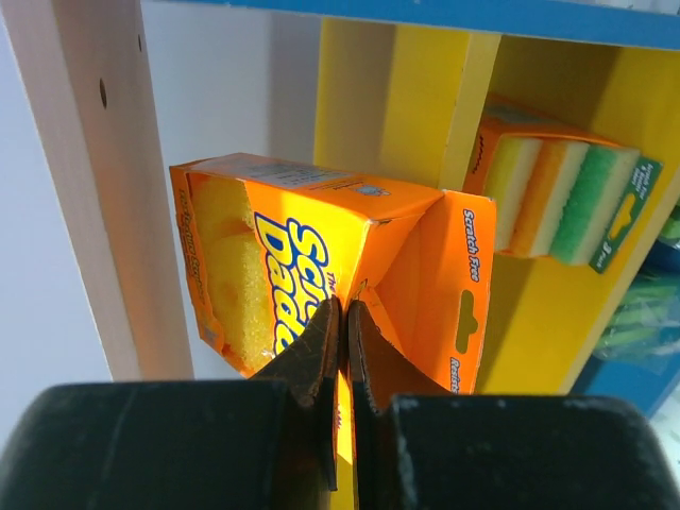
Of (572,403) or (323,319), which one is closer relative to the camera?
(572,403)

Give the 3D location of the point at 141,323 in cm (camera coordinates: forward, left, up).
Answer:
(18.3, 9.1, -2.7)

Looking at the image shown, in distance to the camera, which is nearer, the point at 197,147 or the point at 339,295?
the point at 339,295

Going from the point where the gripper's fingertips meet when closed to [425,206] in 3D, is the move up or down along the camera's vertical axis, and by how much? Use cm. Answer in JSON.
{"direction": "up", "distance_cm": 3.7}

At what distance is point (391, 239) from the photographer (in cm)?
13.6

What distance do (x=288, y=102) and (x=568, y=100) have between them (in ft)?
0.817

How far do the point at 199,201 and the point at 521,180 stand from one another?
0.168 metres

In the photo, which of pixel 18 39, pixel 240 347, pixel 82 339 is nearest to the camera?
pixel 18 39

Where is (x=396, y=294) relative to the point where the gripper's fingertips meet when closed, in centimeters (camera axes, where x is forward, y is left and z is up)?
(1.1, -2.0, 0.5)

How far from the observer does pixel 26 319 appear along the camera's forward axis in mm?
425

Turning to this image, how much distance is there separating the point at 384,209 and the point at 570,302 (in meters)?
0.200

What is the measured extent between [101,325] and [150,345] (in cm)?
4.5

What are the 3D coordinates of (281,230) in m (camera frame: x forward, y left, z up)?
(0.154, 0.025, 0.012)

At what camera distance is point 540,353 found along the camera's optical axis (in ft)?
0.993

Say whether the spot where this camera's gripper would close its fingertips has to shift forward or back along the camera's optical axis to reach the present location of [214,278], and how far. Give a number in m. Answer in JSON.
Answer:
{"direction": "forward", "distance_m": 0.055}

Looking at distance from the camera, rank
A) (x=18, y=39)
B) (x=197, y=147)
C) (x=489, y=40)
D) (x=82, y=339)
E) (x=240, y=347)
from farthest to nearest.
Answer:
(x=82, y=339)
(x=197, y=147)
(x=240, y=347)
(x=489, y=40)
(x=18, y=39)

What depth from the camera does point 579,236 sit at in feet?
0.773

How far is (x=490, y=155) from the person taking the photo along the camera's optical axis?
22.4cm

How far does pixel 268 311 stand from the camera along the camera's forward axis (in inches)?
7.11

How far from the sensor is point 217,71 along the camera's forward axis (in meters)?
0.369

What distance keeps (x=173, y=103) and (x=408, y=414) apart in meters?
0.401

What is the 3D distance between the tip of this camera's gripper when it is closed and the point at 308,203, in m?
0.040

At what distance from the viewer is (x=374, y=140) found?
0.728 ft

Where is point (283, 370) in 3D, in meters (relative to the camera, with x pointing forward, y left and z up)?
(0.086, 0.013, -0.022)

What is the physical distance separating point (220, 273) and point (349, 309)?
0.089 m

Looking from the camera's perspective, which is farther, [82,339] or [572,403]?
[82,339]

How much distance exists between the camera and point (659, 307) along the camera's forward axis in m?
0.290
